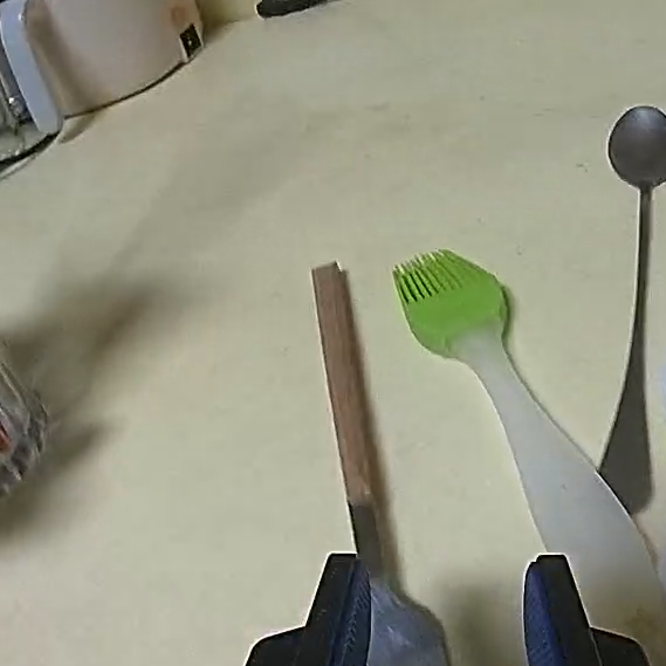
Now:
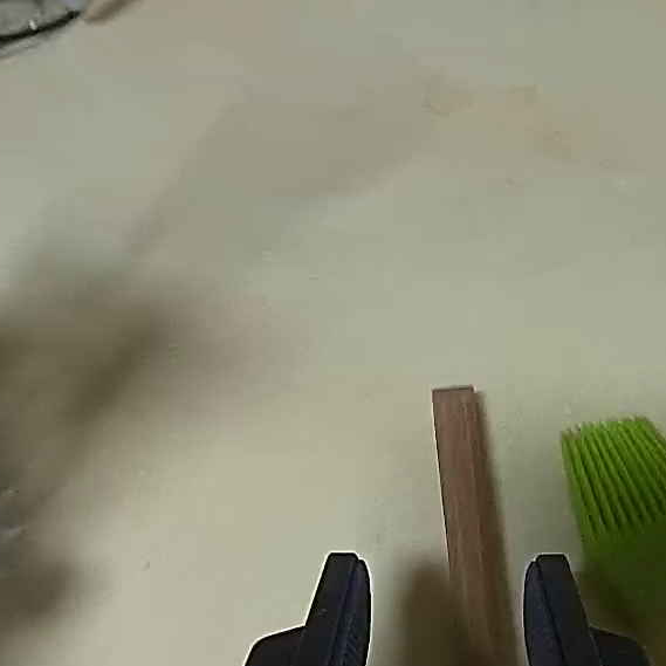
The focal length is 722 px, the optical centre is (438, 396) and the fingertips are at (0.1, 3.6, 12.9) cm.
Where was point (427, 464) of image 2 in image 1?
[310, 312]
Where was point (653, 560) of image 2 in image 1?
[445, 308]
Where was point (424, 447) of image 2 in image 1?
[308, 304]
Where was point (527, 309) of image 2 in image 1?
[376, 221]
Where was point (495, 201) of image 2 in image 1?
[358, 172]
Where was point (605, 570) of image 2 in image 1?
[416, 323]
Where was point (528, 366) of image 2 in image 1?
[375, 249]
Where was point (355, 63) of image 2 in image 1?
[261, 118]
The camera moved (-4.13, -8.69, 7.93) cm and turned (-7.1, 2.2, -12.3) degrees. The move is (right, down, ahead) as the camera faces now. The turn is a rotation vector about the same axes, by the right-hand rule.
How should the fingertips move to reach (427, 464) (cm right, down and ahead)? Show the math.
Match in image 1: (310, 312)
Lens distortion: small
With the camera's turn undone = (310, 312) rotated by (7.1, -2.2, 12.3) degrees = (309, 190)
Disparity in y = 190 - 464 = -274 px
Pixels from centre = 190 - 396 = -206 px
Depth = (focal length * move down - pixels from centre * move ahead) / disparity = (722 * (-8.69) - (-206) * 7.93) / (-274) = (-6274.18 - (-1633.58)) / (-274) = -4640.6 / (-274) = 16.9 cm
Right of the camera = (x - centre x) * depth / focal length = (427 - 438) * 16.9 / 722 = -0.3 cm
Down from the camera = (y - centre y) * depth / focal length = (464 - 396) * 16.9 / 722 = 1.6 cm
Offset = (right, down, depth) - fingertips = (-0.3, 1.6, 16.9) - (0.1, 3.6, 12.9) = (-0.4, -2.0, 4.0) cm
Between the fingers? no
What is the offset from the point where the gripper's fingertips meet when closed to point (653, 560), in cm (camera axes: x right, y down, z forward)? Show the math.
Match in image 1: (445, 308)
Lens distortion: significant, but it mostly cancels in the depth
With the camera's turn undone = (445, 308) rotated by (7.1, -2.2, 12.3) degrees = (446, 217)
Disparity in y = 217 - 560 = -343 px
Pixels from centre = 217 - 396 = -179 px
Depth = (focal length * move down - pixels from centre * move ahead) / disparity = (722 * (-8.69) - (-179) * 7.93) / (-343) = (-6274.18 - (-1419.47)) / (-343) = -4854.71 / (-343) = 14.2 cm
Right of the camera ~ 4.4 cm
Down from the camera ~ 3.4 cm
Offset = (right, down, depth) - fingertips = (4.4, 3.4, 14.2) - (0.1, 3.6, 12.9) = (4.3, -0.2, 1.3) cm
Between the fingers? maybe
